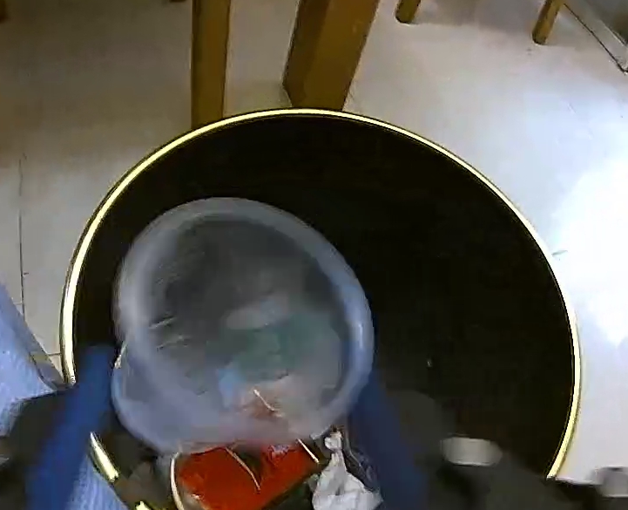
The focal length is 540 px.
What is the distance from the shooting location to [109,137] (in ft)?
2.59

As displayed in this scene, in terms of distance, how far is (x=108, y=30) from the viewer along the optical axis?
925 millimetres

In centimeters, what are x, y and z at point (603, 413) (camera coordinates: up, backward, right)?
(-25.6, -74.5, 47.3)

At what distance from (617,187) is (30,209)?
45.03 inches

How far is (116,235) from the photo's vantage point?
0.23 meters

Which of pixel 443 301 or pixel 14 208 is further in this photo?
pixel 14 208

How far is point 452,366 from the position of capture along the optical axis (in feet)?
1.12

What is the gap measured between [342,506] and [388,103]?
2.616 ft

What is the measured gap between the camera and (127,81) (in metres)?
0.86

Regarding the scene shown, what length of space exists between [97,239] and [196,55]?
1.782 feet

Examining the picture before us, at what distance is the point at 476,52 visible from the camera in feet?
3.82

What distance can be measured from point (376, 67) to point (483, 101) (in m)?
0.24

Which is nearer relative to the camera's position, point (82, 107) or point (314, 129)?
point (314, 129)

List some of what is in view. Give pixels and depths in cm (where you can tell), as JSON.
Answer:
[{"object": "clear plastic cup", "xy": [243, 324]}, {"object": "black bin", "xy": [559, 279], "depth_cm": 26.2}]

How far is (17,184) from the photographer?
704mm

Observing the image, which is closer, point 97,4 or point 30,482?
point 30,482

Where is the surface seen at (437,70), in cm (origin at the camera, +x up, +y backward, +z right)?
(38.8, -108.4, 27.6)

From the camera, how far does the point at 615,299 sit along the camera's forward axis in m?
0.87
